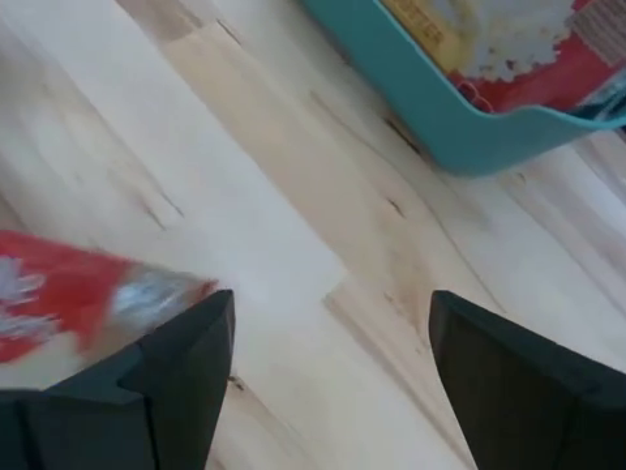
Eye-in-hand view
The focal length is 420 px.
**What distance separates the spot at x=350, y=359 from the camera in cm?**
around 19.3 cm

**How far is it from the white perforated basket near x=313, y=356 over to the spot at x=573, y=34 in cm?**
No white perforated basket in view, so I can't say.

